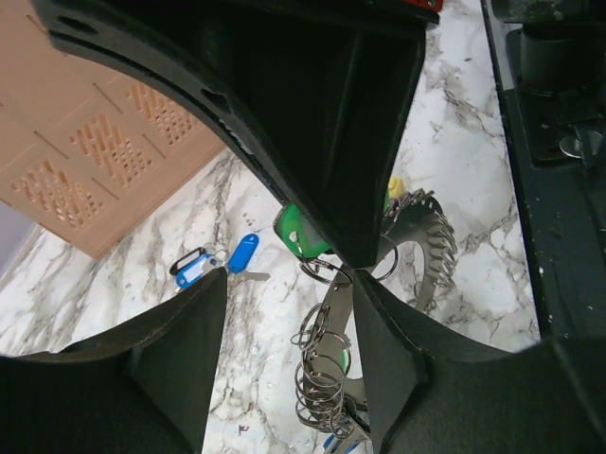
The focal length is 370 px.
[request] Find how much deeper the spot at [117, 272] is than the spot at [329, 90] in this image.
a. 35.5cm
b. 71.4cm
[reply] a
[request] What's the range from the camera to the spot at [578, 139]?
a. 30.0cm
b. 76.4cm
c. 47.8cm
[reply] a
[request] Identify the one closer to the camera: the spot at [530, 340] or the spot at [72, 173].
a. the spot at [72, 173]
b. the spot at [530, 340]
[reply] b
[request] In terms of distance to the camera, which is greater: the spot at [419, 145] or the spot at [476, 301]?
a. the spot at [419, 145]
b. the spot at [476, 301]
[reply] a
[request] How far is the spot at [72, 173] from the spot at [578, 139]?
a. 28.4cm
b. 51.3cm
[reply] b
